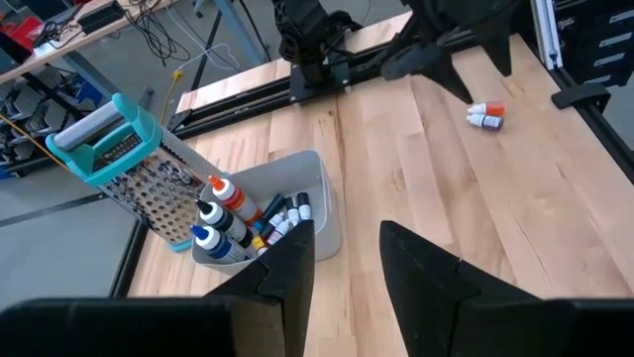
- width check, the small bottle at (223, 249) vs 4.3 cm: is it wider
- no
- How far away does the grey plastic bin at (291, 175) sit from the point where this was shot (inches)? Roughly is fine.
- 19 in, roughly.
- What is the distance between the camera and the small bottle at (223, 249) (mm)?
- Around 424 mm.
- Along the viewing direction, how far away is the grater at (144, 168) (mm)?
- Its depth is about 433 mm.
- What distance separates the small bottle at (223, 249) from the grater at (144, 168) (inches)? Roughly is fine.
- About 6 in, straight-line.
